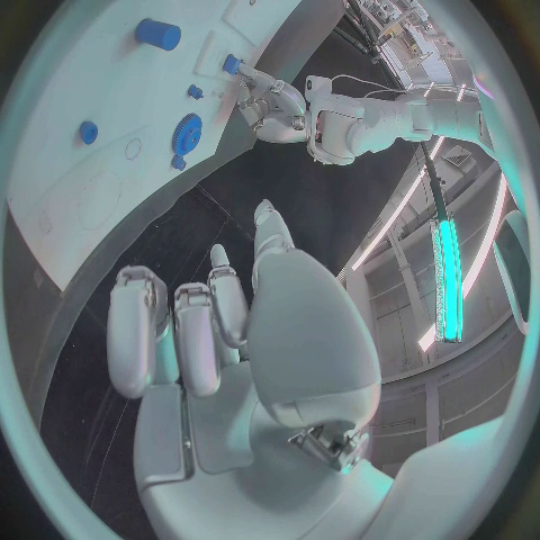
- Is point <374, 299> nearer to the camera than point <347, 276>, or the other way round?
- Point <347, 276>
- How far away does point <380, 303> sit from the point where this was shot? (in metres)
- ~2.18 m
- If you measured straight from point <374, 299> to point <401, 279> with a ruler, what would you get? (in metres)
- ~0.57 m
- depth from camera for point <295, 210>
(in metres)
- ~0.93 m
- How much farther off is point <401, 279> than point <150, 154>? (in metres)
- ~1.81 m
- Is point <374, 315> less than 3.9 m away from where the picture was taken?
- Yes
